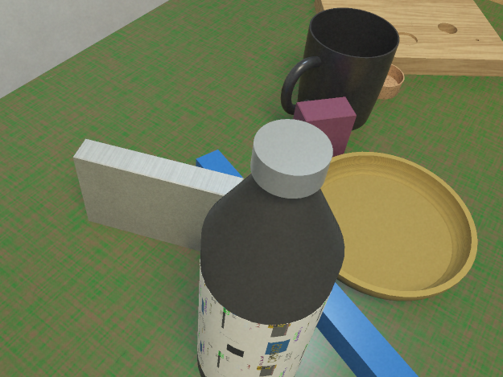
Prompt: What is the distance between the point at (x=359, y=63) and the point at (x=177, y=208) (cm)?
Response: 20

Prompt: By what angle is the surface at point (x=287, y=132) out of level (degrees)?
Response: 0

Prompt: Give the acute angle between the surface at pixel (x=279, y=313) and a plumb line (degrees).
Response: 0

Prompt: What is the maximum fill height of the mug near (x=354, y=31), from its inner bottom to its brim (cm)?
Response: 8

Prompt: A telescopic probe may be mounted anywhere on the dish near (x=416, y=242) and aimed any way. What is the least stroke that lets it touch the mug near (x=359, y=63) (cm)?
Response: 5

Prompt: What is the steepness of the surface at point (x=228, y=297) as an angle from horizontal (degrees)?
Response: 90

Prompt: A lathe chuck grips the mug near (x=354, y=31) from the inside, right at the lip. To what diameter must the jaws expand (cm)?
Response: 8

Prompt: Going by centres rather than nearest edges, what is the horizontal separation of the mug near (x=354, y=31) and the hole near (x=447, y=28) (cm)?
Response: 20

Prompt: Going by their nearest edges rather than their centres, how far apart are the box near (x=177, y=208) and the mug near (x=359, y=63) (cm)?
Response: 13

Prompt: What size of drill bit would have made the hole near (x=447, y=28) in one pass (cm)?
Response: 2

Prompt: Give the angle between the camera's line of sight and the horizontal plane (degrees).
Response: 49

